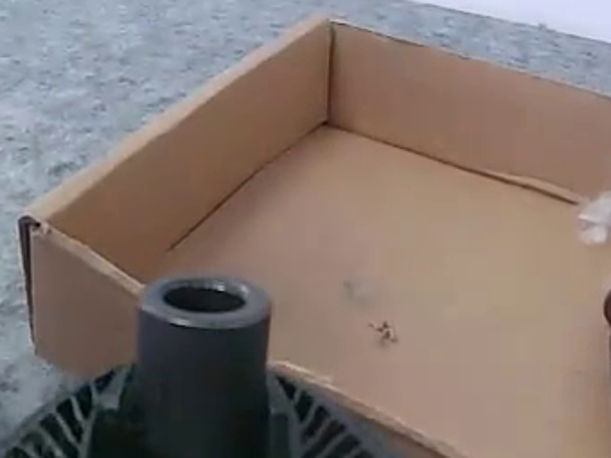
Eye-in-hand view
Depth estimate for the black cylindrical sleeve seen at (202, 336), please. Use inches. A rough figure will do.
4 inches

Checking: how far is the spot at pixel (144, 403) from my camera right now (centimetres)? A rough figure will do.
11 centimetres

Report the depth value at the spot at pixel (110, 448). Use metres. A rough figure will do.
0.11 metres

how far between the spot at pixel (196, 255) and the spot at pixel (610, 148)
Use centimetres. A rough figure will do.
13 centimetres

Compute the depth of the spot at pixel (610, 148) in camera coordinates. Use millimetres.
262 millimetres

